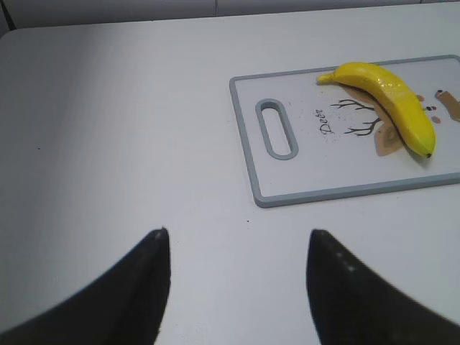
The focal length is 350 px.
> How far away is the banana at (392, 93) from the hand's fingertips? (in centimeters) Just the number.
41.3
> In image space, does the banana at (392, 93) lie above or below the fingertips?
above
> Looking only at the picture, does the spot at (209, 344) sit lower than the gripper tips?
yes
